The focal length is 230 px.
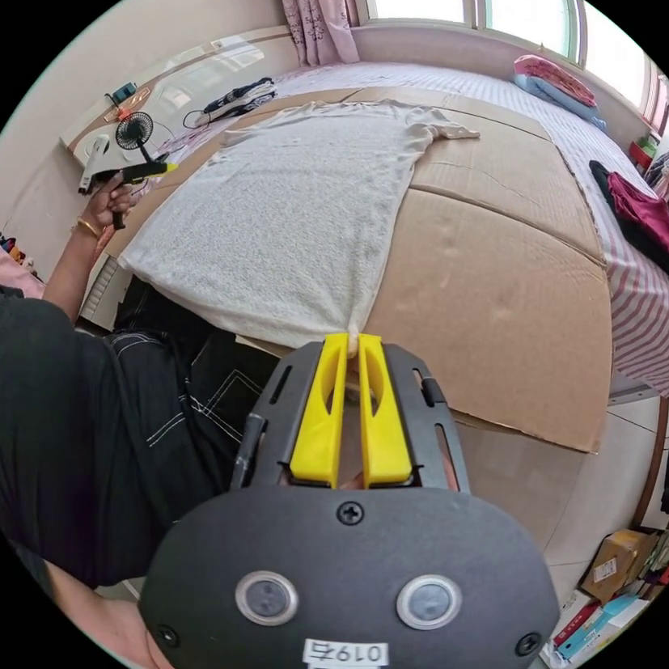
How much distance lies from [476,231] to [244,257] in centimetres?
30.3

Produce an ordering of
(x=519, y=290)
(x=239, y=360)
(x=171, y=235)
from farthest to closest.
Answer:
(x=171, y=235) → (x=239, y=360) → (x=519, y=290)

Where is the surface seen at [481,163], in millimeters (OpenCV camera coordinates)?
(257, -311, 286)

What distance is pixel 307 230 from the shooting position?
27.8cm

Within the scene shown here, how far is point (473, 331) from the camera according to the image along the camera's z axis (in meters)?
0.196

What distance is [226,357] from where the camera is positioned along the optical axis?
26.9cm

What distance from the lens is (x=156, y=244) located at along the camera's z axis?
37.2 centimetres

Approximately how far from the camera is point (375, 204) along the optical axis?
0.878 feet

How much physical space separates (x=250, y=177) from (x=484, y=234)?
0.423 metres

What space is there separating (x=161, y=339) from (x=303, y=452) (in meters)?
0.429

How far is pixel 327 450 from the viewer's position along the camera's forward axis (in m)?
0.063

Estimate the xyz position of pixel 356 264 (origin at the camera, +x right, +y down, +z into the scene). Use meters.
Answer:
(0.023, -0.077, 0.240)

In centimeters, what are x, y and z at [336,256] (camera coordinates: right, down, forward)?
(0.1, -9.0, 25.3)

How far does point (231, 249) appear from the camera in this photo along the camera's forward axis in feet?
0.993

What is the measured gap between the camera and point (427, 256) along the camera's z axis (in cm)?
23.3

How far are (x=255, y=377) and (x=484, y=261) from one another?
30.3 centimetres

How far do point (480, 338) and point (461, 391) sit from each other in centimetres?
5.6

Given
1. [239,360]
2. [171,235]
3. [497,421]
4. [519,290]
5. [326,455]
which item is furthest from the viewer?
[171,235]

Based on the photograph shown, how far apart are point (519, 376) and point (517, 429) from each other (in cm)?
5.1

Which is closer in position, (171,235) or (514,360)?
(514,360)

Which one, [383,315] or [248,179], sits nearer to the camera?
[383,315]

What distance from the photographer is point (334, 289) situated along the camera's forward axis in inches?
9.31

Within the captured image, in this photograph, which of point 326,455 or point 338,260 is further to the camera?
point 338,260
